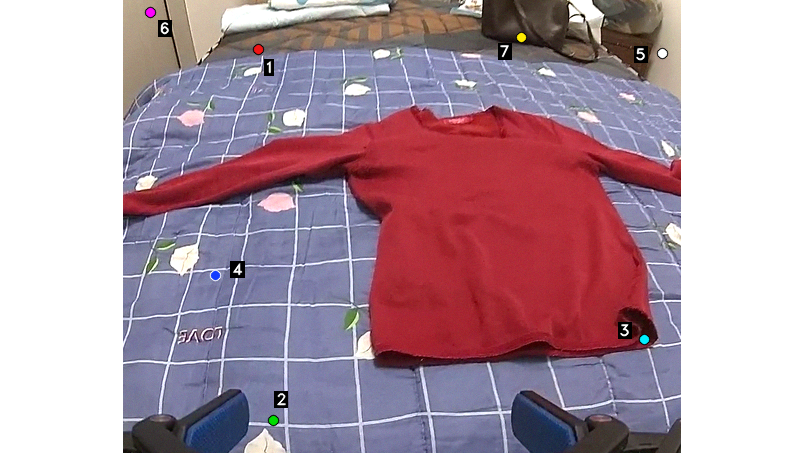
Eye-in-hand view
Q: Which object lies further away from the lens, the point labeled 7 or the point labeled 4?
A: point labeled 7
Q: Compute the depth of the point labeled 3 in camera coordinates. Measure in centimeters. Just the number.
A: 41.4
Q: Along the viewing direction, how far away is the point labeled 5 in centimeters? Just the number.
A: 185.0
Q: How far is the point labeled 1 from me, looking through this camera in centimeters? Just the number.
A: 117.0
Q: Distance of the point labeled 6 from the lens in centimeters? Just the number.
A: 145.8
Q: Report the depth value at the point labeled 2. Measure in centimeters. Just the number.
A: 33.9
